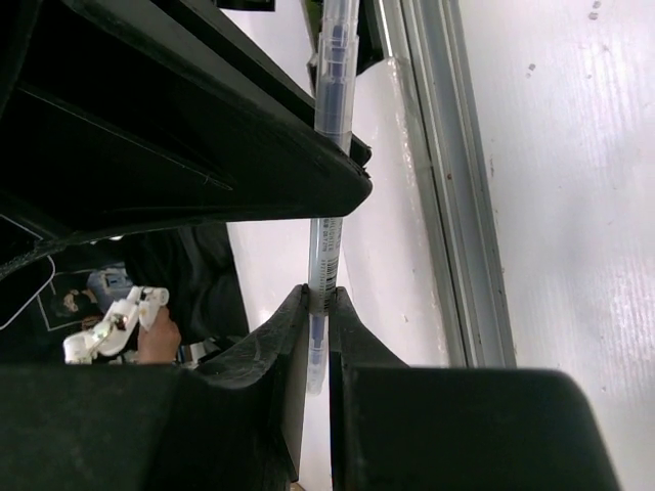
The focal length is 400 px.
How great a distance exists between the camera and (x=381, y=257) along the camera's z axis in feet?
1.332

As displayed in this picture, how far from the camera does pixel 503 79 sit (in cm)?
26.1

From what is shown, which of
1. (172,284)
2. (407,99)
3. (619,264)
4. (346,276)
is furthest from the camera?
(172,284)

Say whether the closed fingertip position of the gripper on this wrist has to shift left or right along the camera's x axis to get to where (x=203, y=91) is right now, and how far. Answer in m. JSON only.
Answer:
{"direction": "left", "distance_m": 0.021}

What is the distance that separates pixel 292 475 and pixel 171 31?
0.108 m

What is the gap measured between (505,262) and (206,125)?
0.841 feet

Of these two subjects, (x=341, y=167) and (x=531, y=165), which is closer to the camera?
(x=341, y=167)

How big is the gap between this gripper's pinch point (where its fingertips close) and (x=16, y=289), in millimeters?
125

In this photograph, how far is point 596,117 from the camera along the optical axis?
0.219 m

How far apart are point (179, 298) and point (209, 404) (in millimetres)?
1108

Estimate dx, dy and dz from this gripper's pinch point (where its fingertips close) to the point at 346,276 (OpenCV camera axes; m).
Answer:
(0.017, 0.021, 0.326)

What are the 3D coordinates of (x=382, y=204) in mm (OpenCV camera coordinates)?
(44, -37, 386)

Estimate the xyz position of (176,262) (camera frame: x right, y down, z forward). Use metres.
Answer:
(-0.417, 0.051, 1.045)

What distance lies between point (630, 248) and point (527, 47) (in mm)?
133

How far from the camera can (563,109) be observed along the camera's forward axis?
23.3cm

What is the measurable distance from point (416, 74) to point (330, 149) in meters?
0.267

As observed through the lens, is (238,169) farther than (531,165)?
No

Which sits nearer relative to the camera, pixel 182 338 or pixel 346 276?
pixel 346 276

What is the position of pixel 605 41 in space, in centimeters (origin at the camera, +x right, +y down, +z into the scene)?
(14.1, -10.6, 20.8)

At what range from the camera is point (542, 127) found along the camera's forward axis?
9.66 inches

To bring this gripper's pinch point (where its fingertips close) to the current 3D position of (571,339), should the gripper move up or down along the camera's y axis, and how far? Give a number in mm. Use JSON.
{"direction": "down", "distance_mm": 43}

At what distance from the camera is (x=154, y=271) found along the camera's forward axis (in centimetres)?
105.7

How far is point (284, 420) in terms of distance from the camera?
86 millimetres

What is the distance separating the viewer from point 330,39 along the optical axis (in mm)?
90

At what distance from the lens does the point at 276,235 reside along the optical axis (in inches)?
25.24

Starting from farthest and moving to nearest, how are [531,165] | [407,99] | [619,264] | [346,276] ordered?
[346,276]
[407,99]
[531,165]
[619,264]

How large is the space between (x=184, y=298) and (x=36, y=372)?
3.626 ft
